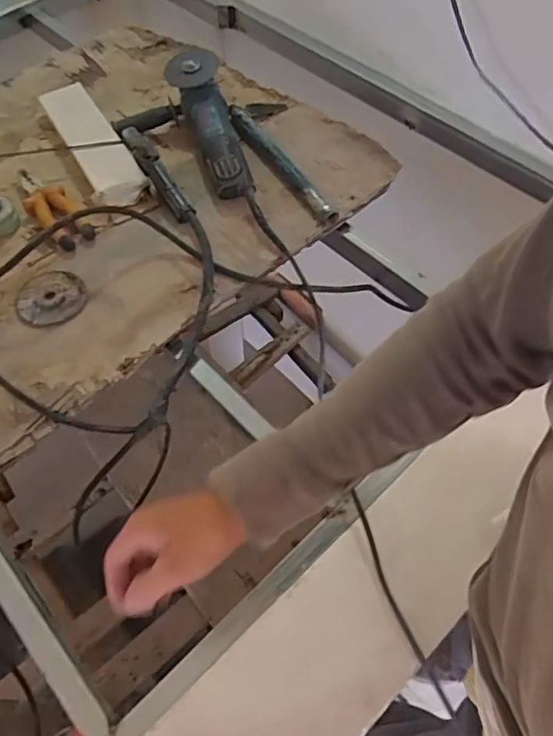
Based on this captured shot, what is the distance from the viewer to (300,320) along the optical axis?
164.6cm

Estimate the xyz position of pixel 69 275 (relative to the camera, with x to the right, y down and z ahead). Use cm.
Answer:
(-29.4, -13.1, 77.6)

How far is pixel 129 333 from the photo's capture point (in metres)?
0.733

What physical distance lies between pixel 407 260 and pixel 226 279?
0.466m

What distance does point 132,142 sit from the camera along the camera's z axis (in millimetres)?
849

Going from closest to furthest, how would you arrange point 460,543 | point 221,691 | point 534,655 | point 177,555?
1. point 534,655
2. point 177,555
3. point 221,691
4. point 460,543

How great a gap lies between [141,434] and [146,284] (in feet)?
0.684

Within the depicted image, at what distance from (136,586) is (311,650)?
21.9 centimetres

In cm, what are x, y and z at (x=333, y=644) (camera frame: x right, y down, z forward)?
(5.6, 27.9, 56.4)

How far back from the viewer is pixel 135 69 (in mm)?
995

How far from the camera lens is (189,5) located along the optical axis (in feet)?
3.879

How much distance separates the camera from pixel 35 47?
113.5cm

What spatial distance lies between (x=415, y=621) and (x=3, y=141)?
0.909 meters

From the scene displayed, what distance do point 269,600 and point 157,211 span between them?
0.565 meters

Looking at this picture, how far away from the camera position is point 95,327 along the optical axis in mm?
734

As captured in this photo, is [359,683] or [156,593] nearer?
[156,593]

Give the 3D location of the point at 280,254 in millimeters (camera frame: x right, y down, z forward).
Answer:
(5, -163, 804)

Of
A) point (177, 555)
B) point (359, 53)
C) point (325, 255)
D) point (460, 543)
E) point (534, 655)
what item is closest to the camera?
point (534, 655)

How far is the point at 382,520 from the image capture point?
622 millimetres

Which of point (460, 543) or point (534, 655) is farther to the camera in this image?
point (460, 543)

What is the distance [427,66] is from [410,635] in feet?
3.084

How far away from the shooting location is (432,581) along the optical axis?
1.934 ft
